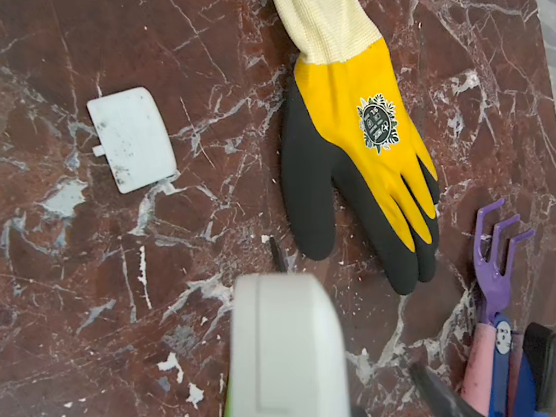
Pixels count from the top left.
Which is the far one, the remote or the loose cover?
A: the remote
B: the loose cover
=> B
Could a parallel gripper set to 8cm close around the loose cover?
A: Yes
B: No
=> A
